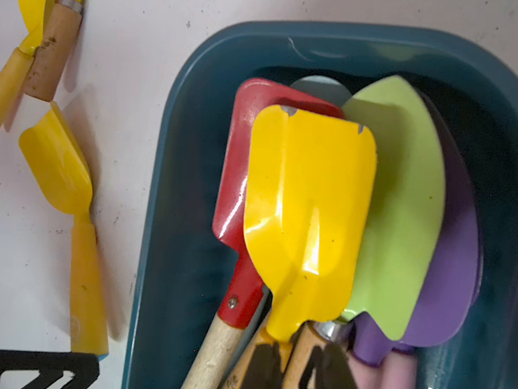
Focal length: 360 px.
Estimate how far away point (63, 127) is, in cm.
30.4
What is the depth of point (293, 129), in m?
0.15
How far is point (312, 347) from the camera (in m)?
0.17
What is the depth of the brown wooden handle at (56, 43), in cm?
29.9
